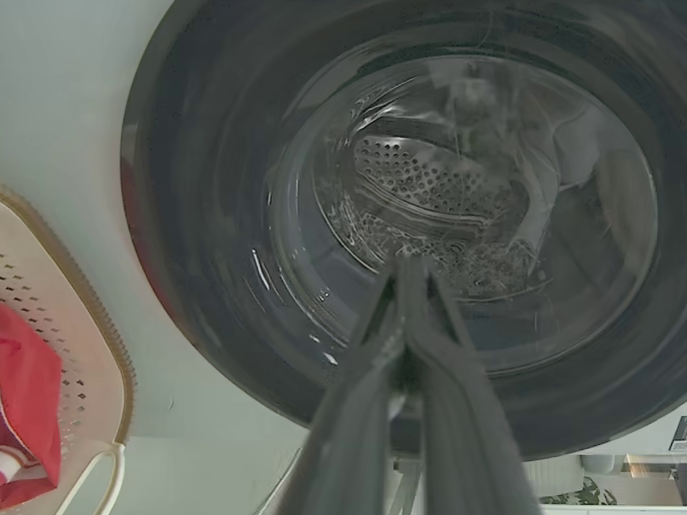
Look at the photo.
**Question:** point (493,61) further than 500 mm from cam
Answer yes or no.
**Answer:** No

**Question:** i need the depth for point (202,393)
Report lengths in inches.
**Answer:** About 20.6 in from the camera.

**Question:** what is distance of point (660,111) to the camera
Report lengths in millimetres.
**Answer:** The camera is 267 mm from point (660,111).

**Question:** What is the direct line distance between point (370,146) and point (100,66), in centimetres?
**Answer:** About 19.1 cm, straight-line.

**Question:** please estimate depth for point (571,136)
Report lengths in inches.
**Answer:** I'd say 12.2 in.

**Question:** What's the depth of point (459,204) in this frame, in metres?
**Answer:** Around 0.388 m.

